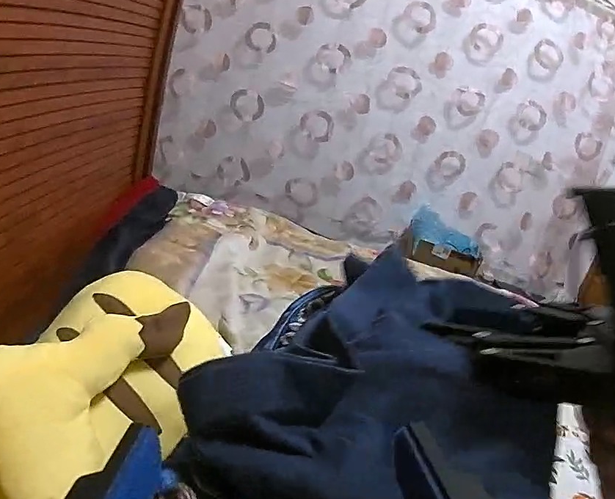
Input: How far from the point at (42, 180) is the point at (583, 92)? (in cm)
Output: The Euclidean distance from the point at (583, 92) to the point at (42, 180) measures 220.3 cm.
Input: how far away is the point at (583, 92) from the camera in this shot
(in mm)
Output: The camera sees the point at (583, 92) at a depth of 1795 mm.
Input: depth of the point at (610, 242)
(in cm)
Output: In this image, the depth of the point at (610, 242) is roughly 18.4 cm.
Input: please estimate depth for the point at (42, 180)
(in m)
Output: The depth of the point at (42, 180) is 0.662 m.
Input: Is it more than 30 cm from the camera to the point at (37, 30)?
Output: yes
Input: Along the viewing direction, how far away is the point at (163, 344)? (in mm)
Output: The distance between the lens and the point at (163, 344) is 437 mm.
